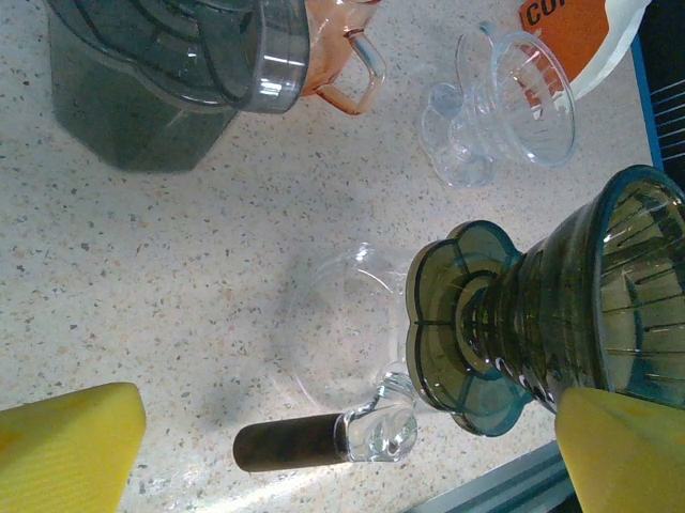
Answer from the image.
How far to the left or right of where the gripper is pointing is the dark handle seen at column 307, row 440? Use a full sentence. -> The left/right gap between the gripper fingers and the dark handle seen at column 307, row 440 measures 1.7 cm to the left.
gripper pushed 9 cm where it points... still short of the dark handle seen at column 307, row 440? -> no
